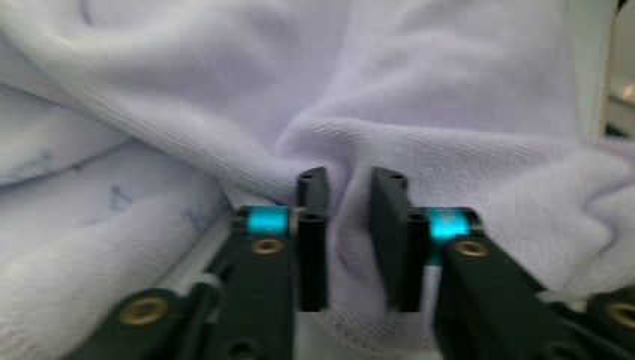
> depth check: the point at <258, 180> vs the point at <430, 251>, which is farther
The point at <258, 180>
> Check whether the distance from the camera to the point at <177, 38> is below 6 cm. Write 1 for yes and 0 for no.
0
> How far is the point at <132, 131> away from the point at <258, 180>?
Approx. 4.1 cm
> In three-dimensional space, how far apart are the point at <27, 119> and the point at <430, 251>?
Approx. 12.9 cm
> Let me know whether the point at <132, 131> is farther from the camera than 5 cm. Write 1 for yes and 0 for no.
1
